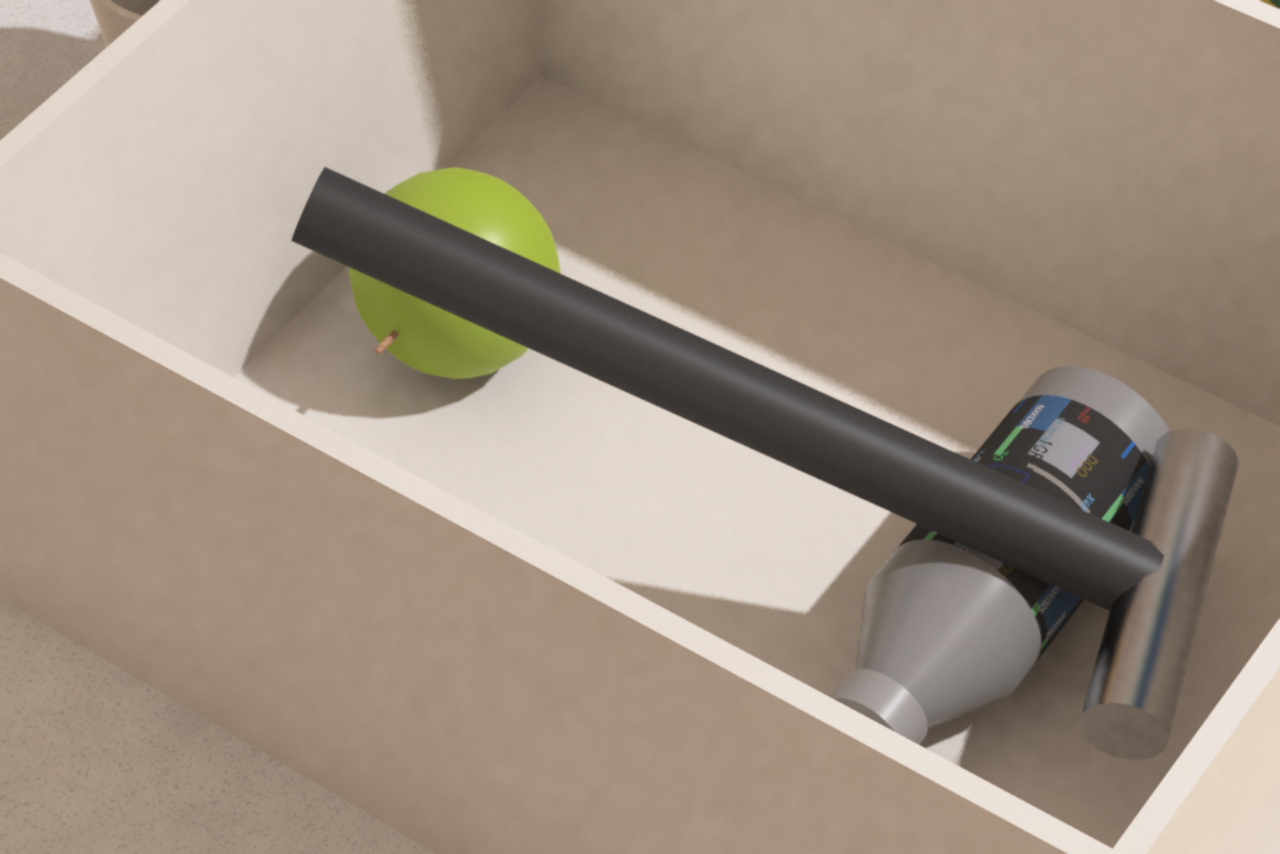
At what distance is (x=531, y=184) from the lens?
1.262 meters

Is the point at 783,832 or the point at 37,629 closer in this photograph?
the point at 783,832

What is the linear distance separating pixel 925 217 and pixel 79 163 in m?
0.307

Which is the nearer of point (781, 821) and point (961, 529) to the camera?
point (781, 821)

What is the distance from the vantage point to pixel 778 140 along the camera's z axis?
1241 mm

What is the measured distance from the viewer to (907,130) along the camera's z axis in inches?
47.14

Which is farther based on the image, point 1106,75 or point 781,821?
point 1106,75

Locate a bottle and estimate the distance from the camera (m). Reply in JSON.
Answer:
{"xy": [976, 605], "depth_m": 1.069}

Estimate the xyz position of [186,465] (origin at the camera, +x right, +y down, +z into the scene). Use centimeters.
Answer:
(-12.9, 1.1, 101.2)

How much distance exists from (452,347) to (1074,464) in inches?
8.20

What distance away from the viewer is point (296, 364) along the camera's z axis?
1207mm

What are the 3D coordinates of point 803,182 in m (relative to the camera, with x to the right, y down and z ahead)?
(0.057, -0.086, 1.248)

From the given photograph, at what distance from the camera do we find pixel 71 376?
1018 millimetres

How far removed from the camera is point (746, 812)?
952 mm

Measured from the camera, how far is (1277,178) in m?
1.108

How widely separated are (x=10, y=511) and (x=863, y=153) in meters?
0.319

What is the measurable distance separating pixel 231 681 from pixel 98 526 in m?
0.063

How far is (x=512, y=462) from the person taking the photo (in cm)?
117.7
